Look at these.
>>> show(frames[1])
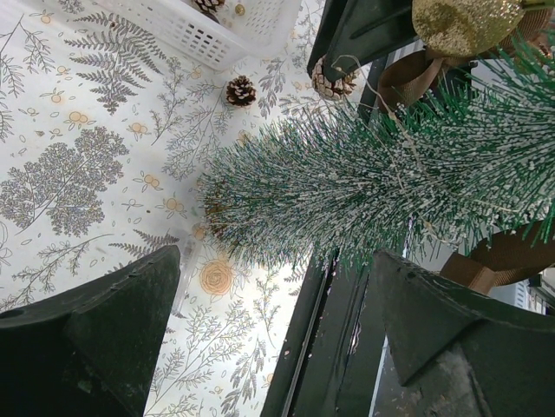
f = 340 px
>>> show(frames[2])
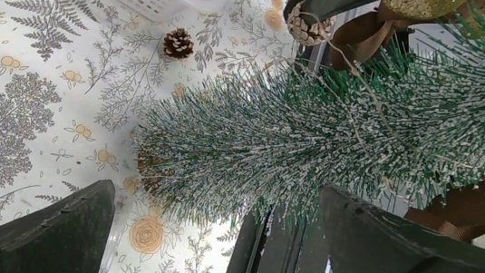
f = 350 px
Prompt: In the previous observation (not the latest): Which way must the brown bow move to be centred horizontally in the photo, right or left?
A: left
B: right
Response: A: left

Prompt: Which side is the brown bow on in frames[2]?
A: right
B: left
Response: A: right

